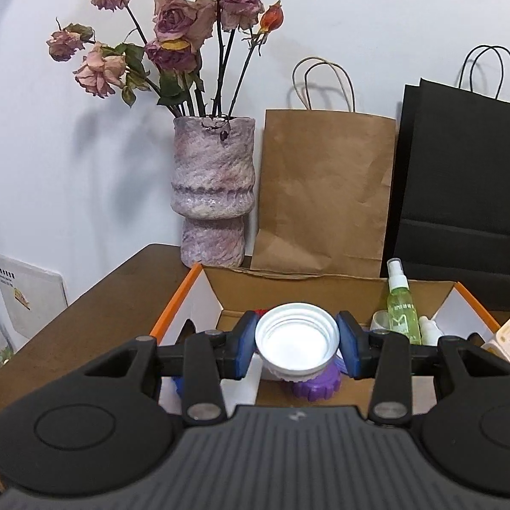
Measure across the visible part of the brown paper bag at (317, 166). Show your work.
Real span ~ 20.5 cm
Edges: (262, 161), (391, 173)
Span in the image = sqrt((391 - 262)**2 + (173 - 161)**2) = 130 px
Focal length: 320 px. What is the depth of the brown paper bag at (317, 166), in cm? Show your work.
Depth = focal length * real span / span in the image = 320 * 20.5 / 130 = 50.5 cm
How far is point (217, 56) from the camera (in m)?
0.478
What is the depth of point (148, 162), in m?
0.560
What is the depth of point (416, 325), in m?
0.320
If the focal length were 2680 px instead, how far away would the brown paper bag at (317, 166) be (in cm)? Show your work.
Depth = focal length * real span / span in the image = 2680 * 20.5 / 130 = 422.6 cm
